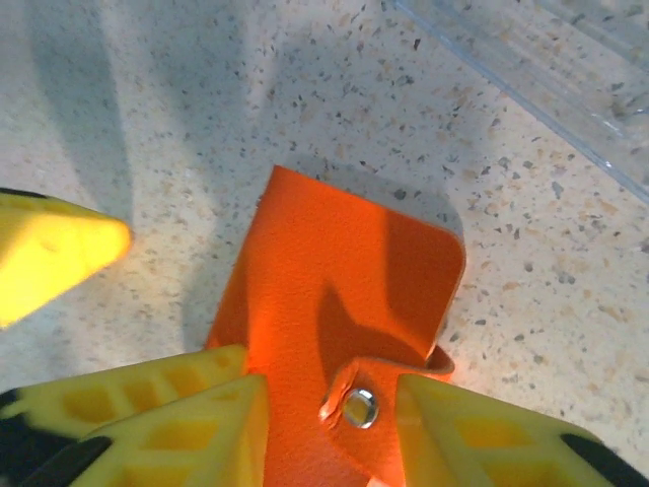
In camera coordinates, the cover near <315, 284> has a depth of 0.116m.
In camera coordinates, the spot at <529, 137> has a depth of 0.106m.
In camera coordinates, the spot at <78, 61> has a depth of 0.230m.
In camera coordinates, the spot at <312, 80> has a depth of 0.144m.
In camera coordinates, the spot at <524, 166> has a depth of 0.106m.
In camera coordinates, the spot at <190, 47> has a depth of 0.181m.
